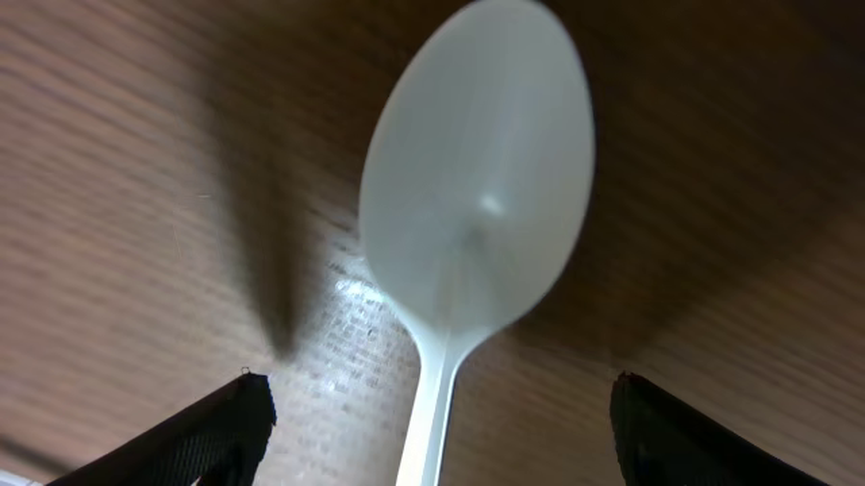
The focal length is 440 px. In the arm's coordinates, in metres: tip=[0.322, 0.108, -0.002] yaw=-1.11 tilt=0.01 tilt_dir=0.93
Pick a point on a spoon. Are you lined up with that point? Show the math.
Spoon: pixel (476, 186)
Spot straight below the gripper: (432, 373)
Error right in the image ≈ 0.008 m
Error up in the image ≈ 0.047 m
Image right, in the arm's axes = (cos(yaw), sin(yaw)) = (cos(-1.11), sin(-1.11)) = (0.445, -0.896)
Image up, in the arm's axes = (-sin(yaw), cos(yaw)) = (0.896, 0.445)
Move = error right * image right + error up * image up = 0.008 * (0.445, -0.896) + 0.047 * (0.896, 0.445) = (0.046, 0.014) m
New position = tip + move = (0.322, 0.108) + (0.046, 0.014) = (0.368, 0.122) m
Length of the move = sqrt(0.046^2 + 0.014^2) = 0.048 m
Lined up (within 0.02 m)? 0.048 >= 0.02, so no
